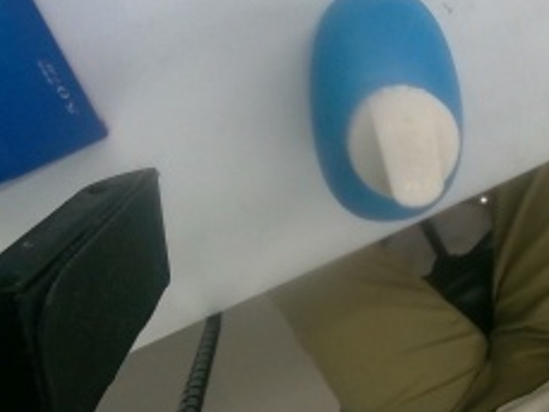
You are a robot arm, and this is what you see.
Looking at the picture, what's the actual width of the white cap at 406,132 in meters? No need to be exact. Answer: Just about 0.03 meters.
